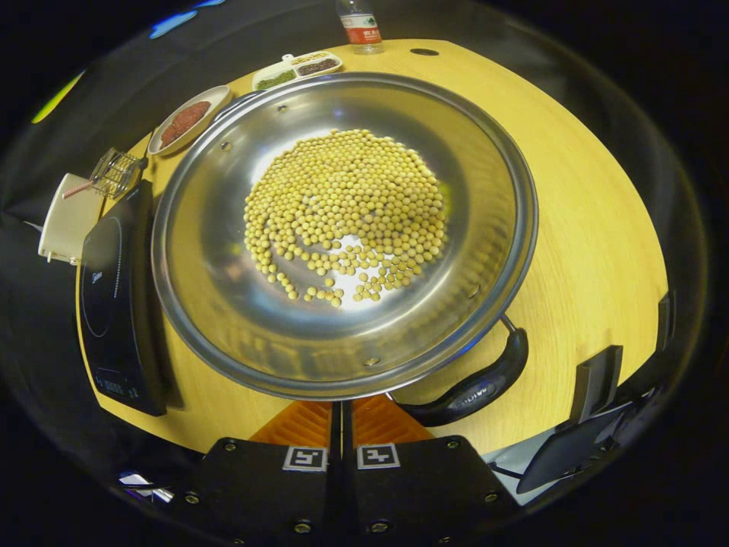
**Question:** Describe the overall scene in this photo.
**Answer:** A wide metal pan holding many small, round, yellowish beans sits on a light wooden surface, seen through a fisheye camera above a gripper with orange fingers. Around it are a black induction cooktop, a plate of reddish food, a divided white tray of ingredients and a clear bottle. The surroundings are dark.

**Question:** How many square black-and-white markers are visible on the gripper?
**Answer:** There are two square markers on the gripper.

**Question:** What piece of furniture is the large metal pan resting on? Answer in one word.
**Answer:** Table

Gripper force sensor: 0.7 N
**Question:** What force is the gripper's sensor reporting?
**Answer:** 0.7 N

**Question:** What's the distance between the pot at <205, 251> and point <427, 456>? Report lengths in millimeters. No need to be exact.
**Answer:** Somewhere around 214 mm.

